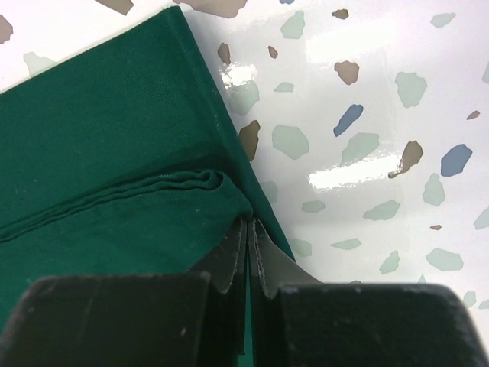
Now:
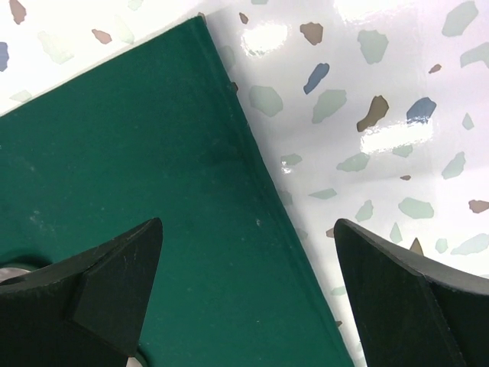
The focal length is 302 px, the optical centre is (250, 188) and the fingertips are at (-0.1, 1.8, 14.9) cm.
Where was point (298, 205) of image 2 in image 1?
[317, 256]
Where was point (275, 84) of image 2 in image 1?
[302, 124]
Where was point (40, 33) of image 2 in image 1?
[26, 54]
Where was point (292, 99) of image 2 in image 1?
[319, 141]
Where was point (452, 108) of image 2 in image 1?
[488, 156]
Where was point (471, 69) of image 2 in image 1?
out of view
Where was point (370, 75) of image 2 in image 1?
[405, 119]
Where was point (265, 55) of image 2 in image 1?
[293, 93]
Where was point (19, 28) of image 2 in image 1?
[3, 47]
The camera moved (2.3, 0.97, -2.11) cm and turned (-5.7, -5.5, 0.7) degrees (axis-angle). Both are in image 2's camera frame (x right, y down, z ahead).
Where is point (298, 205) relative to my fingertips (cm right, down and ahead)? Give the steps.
In image 1: (317, 256)
Lens distortion: small
Corrected for the turn = (317, 256) rotated by (5.7, 5.5, -0.7) degrees = (347, 225)
Disparity in x = 347 - 298 = 49 px
Pixels from centre = 347 - 250 = 97 px
Depth = (focal length * move right - pixels from centre * move ahead) / disparity = (302 * 2.3 - 97 * (-2.11)) / 49 = (694.6 - (-204.67)) / 49 = 899.27 / 49 = 18.4 cm
Right of the camera = (x - centre x) * depth / focal length = (298 - 250) * 18.4 / 302 = 2.9 cm
Down from the camera = (y - centre y) * depth / focal length = (205 - 188) * 18.4 / 302 = 1.0 cm
From the fingertips = (right, down, depth) - fingertips = (2.9, 1.0, 18.4) - (-0.1, 1.8, 14.9) = (3.0, -0.8, 3.5) cm
Between the fingers? no
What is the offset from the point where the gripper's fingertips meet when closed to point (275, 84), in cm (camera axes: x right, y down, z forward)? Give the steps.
In image 1: (302, 124)
Lens distortion: small
Corrected for the turn = (302, 124) rotated by (5.7, 5.5, -0.7) degrees = (333, 89)
Disparity in x = 333 - 275 = 58 px
Pixels from centre = 333 - 250 = 83 px
Depth = (focal length * move right - pixels from centre * move ahead) / disparity = (302 * 2.3 - 83 * (-2.11)) / 58 = (694.6 - (-175.13)) / 58 = 869.73 / 58 = 15.0 cm
Right of the camera = (x - centre x) * depth / focal length = (275 - 250) * 15.0 / 302 = 1.2 cm
Down from the camera = (y - centre y) * depth / focal length = (84 - 188) * 15.0 / 302 = -5.2 cm
From the fingertips = (right, down, depth) - fingertips = (1.2, -5.2, 15.0) - (-0.1, 1.8, 14.9) = (1.3, -7.0, 0.1) cm
Between the fingers? no
